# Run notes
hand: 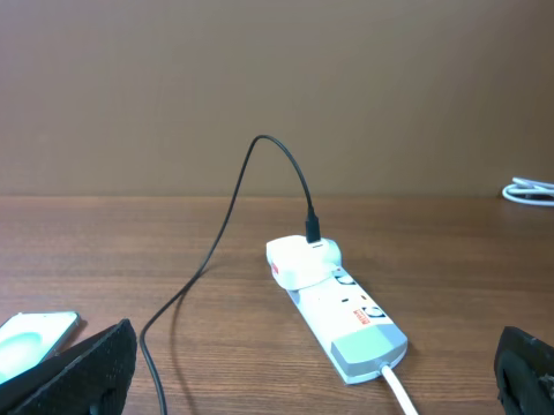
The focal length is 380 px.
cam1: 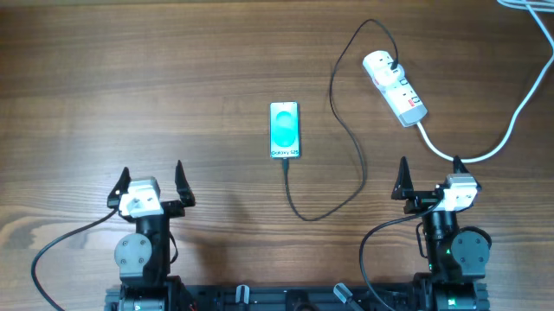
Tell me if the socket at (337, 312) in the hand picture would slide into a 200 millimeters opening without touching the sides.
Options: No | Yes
Yes

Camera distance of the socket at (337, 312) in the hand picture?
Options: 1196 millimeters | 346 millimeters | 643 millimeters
346 millimeters

